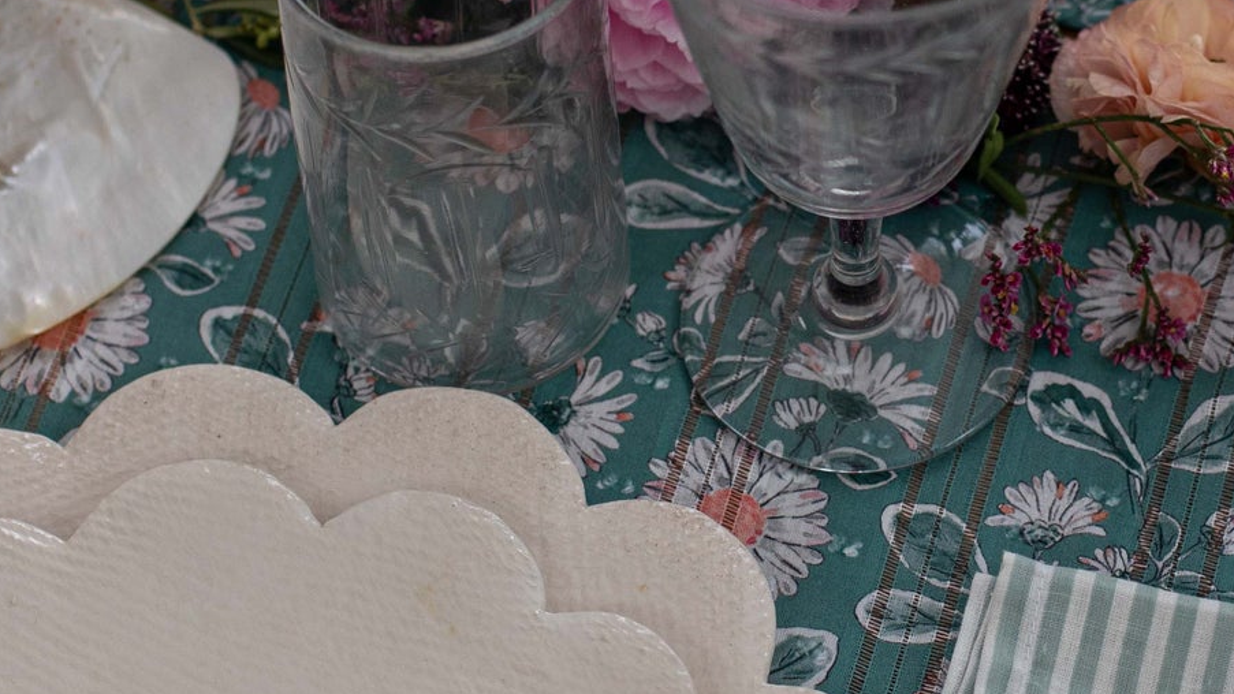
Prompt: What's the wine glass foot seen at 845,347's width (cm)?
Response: Somewhere near 7.5 cm.

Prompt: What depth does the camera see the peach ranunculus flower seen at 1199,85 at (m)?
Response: It's roughly 0.612 m from the lens.

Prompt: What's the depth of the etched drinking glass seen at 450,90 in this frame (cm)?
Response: Around 57.2 cm.

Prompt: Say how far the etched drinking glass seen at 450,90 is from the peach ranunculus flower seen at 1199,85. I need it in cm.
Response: Around 15.6 cm.

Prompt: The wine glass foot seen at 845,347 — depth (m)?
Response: It's 0.626 m away.

